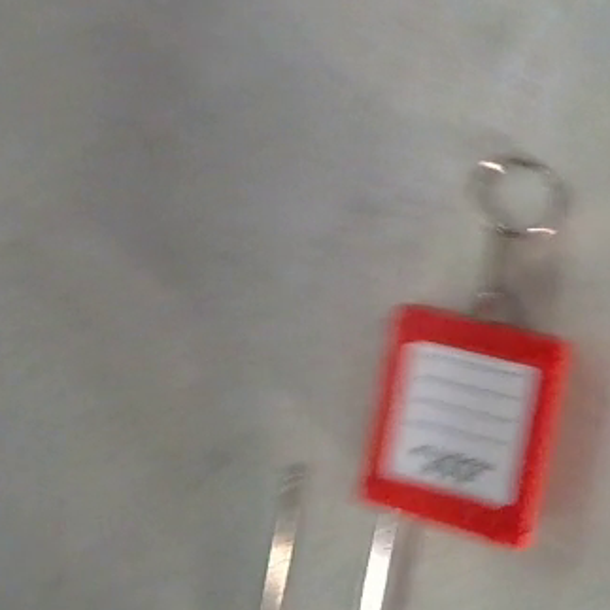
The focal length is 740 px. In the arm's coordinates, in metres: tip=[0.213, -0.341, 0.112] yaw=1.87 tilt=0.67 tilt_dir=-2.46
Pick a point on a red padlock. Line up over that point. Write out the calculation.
Red padlock: pixel (471, 422)
Going straight down, the gripper lands at: (428, 416)
Offset right in the image ≈ 0.009 m
Offset up in the image ≈ -0.001 m
Image right, in the arm's axes = (cos(yaw), sin(yaw)) = (cos(1.87), sin(1.87)) = (-0.295, 0.956)
Image up, in the arm's axes = (-sin(yaw), cos(yaw)) = (-0.956, -0.295)
Move = offset right · image right + offset up · image up = 0.009 · (-0.295, 0.956) + (-0.001) · (-0.956, -0.295) = (-0.002, 0.009) m
Goal = tip + move = (0.213, -0.341) + (-0.002, 0.009) = (0.211, -0.332) m
Length of the move = √((-0.002)² + 0.009²) = 0.009 m
Already lined up (within 0.02 m)? 0.009 < 0.02, so yes
